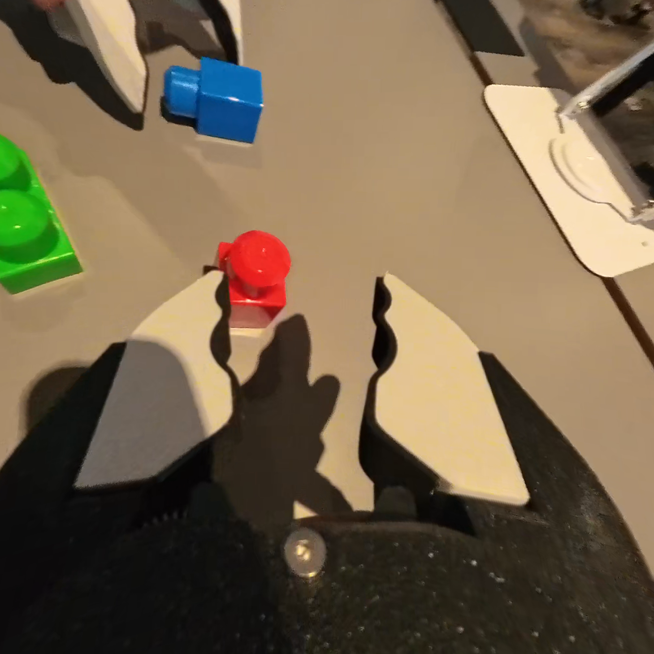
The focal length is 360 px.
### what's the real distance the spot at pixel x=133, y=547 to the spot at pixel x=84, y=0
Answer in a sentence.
The distance is about 8.8 in.

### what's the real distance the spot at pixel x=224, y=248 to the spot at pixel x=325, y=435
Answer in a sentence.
The distance is about 4.4 in.

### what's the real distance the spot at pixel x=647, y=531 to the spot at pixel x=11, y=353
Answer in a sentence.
The distance is about 15.3 in.

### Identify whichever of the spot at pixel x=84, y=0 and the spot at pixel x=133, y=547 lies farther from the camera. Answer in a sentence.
The farther one is the spot at pixel x=84, y=0.

